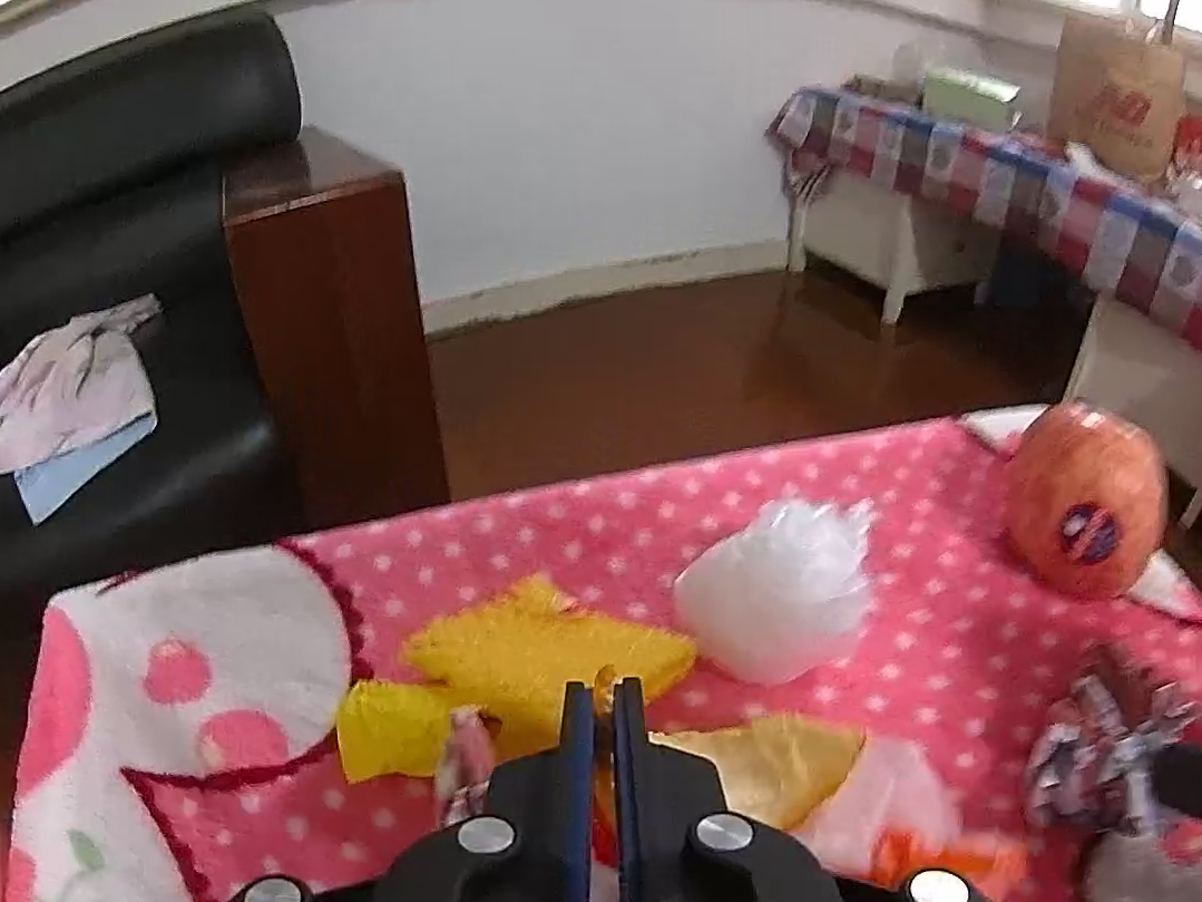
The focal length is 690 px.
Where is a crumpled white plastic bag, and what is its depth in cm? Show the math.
Position in the image: (772, 592)
Edges: (754, 517), (818, 667)
Size in the image = sqrt((818 - 754)^2 + (667 - 517)^2) = 163 px
Actual size: about 5.2 cm
Distance from the camera = focal length * actual size / size in the image = 690 * 5.2 / 163 = 22.0 cm
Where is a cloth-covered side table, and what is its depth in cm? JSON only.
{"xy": [1055, 184], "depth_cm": 97.3}
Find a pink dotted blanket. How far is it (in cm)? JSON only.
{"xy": [889, 498], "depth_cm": 28.9}
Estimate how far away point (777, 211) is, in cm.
169.4
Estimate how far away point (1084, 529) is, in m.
0.224
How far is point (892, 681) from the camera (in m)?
0.228
